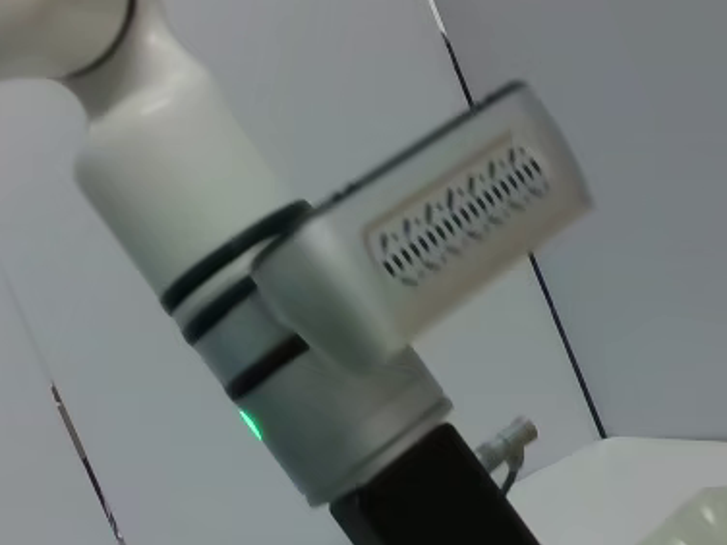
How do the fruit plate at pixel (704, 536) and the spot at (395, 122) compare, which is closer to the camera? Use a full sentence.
From the camera's viewpoint, the closer of the fruit plate at pixel (704, 536) and the spot at (395, 122) is the fruit plate at pixel (704, 536).
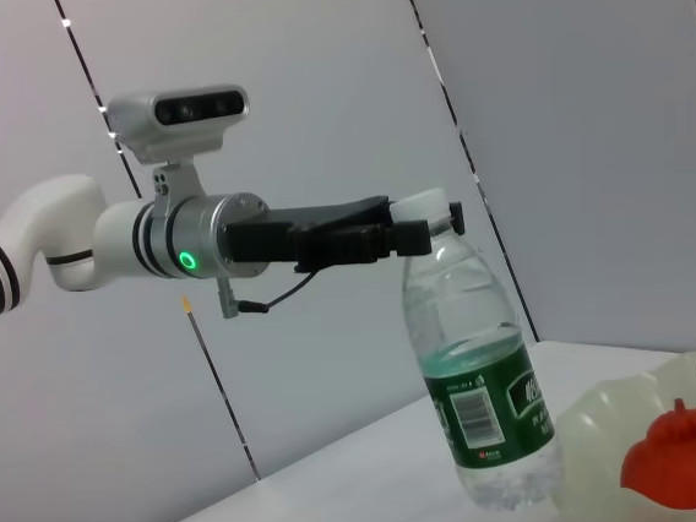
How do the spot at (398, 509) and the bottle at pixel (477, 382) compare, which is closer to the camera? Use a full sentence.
From the camera's viewpoint, the closer of the spot at (398, 509) and the bottle at pixel (477, 382) is the bottle at pixel (477, 382).
